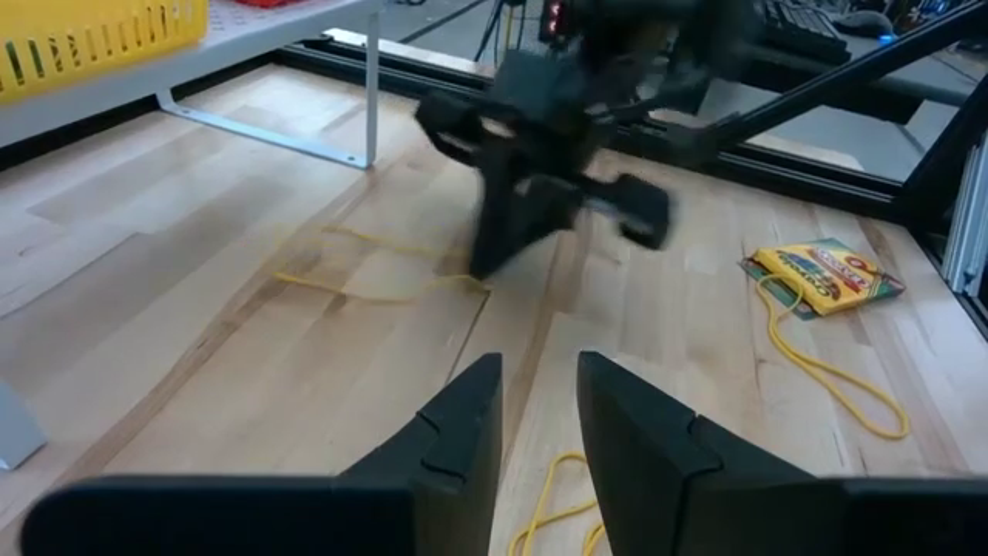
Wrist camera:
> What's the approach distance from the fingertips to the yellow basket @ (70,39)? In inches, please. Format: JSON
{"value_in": 3.7}
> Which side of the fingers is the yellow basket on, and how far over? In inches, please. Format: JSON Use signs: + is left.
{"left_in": 6.2}
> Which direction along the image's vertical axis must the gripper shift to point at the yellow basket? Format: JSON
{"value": "up"}
